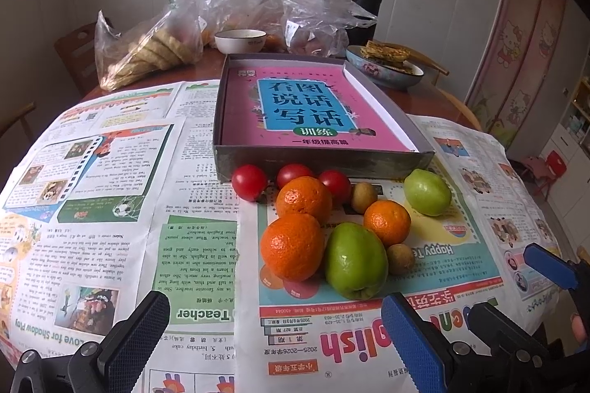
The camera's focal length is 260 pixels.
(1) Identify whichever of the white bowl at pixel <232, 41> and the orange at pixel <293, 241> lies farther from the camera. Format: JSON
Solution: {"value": "white bowl"}
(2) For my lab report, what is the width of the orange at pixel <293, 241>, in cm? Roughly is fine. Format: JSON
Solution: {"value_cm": 4}
